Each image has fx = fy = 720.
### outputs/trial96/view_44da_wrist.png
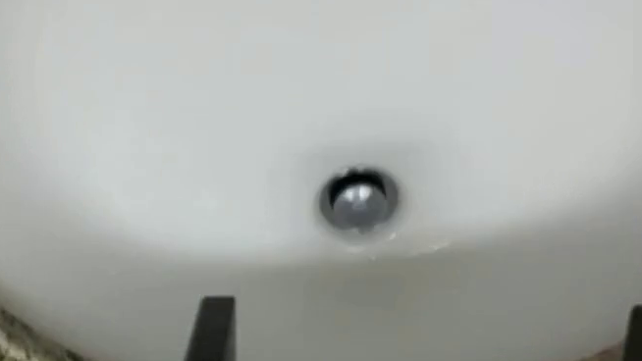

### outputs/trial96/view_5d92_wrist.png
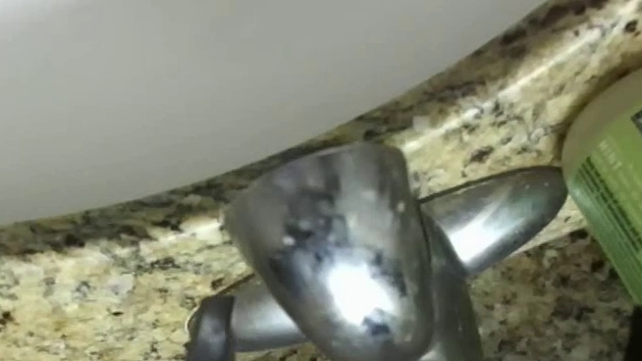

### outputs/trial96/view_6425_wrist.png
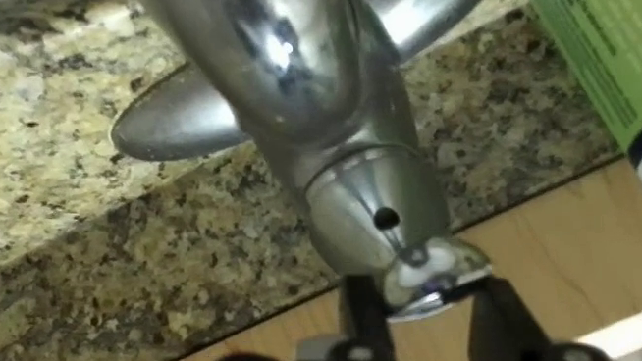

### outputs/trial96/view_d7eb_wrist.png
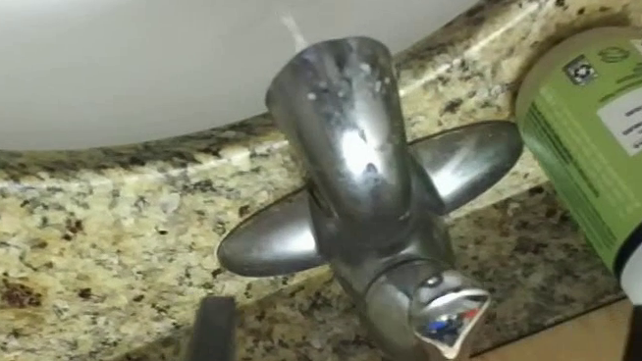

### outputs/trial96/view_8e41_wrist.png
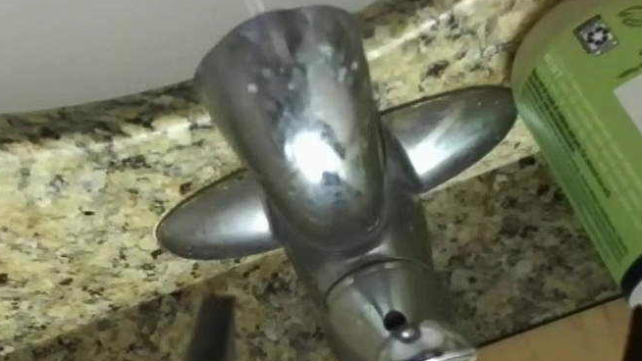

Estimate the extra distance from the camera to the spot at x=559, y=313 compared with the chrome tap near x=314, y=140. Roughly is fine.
The spot at x=559, y=313 is farther by 5 inches.
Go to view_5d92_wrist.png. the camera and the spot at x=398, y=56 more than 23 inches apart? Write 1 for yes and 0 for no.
0
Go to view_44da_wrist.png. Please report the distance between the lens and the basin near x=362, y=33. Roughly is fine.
About 12 inches from the camera.
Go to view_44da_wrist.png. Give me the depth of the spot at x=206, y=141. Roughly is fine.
The camera is 13 inches from the spot at x=206, y=141.
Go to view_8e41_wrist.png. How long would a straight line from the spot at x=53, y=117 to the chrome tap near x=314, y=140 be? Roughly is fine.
The distance is about 5 inches.
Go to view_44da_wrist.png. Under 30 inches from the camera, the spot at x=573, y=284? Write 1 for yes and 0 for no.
1
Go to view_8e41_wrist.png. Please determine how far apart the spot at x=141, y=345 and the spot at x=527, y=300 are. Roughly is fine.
~7 inches
